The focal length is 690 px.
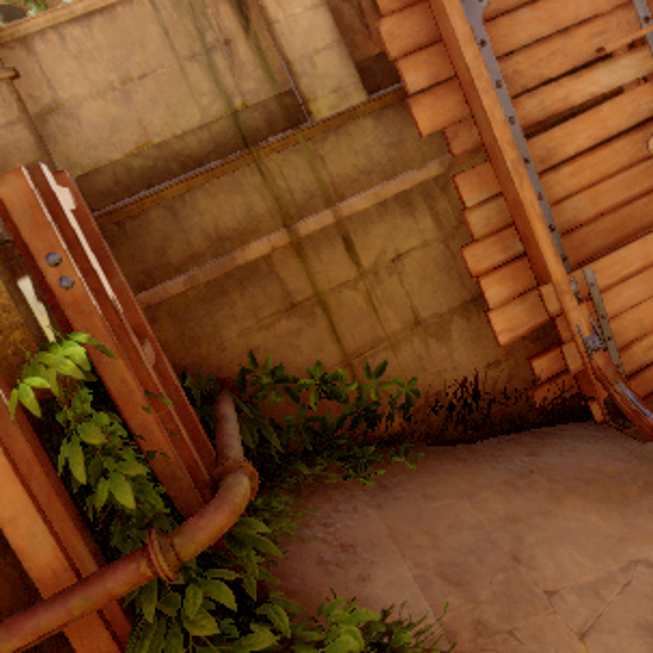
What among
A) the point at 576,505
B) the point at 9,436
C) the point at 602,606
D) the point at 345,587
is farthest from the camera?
the point at 576,505

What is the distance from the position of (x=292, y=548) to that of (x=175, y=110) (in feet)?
10.8

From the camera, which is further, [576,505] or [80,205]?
[576,505]

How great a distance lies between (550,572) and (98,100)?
178 inches

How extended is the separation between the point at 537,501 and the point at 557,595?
0.89m

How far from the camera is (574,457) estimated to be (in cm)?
534

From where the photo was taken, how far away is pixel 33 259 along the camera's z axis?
11.6 feet

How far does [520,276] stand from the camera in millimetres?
5741

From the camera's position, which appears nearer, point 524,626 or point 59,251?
point 59,251

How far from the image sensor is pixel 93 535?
3.70m

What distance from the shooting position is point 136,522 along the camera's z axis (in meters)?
3.48

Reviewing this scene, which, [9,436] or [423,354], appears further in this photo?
[423,354]

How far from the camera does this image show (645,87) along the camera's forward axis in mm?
5647

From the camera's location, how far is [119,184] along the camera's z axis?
5300 mm

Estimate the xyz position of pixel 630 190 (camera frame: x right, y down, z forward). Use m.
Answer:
(2.70, -1.21, 5.79)

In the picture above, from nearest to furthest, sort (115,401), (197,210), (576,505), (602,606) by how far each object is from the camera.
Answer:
(115,401)
(602,606)
(576,505)
(197,210)

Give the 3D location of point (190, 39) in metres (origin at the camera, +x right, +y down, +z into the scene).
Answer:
(-1.02, -2.20, 5.20)

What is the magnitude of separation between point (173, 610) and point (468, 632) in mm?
1685

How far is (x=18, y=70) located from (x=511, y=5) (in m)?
3.80

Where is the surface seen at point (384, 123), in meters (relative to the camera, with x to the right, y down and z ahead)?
(0.49, -1.66, 5.46)

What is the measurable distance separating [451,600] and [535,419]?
6.63ft

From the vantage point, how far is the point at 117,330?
12.0ft

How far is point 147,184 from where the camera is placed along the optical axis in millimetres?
5335
